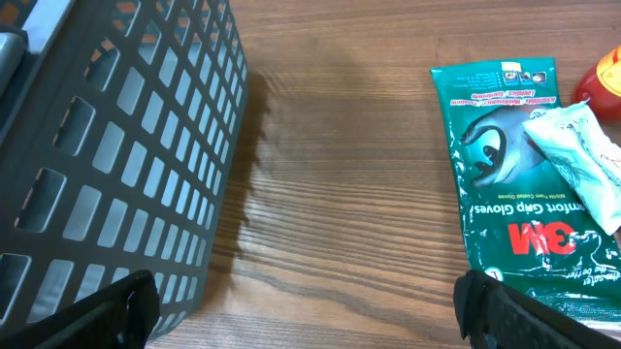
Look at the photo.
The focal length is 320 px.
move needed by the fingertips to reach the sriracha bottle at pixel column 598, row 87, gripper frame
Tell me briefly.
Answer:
You'd move 297 millimeters right, 11 millimeters up and 260 millimeters forward.
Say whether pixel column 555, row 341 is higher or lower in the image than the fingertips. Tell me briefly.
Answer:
In the image, pixel column 555, row 341 appears lower than the fingertips.
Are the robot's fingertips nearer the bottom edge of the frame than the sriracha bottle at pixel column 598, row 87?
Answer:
Yes.
